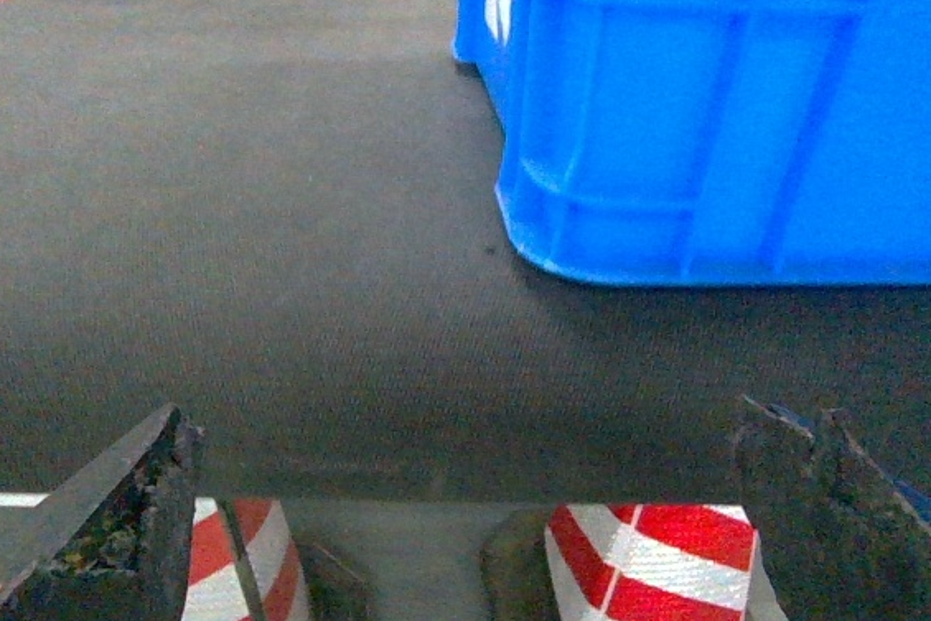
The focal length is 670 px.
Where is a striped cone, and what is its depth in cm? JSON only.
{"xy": [651, 580], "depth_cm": 76.3}
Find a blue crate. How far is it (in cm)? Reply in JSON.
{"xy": [697, 46], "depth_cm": 17.1}
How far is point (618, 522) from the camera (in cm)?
74.3
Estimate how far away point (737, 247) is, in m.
0.209
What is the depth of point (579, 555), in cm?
86.1
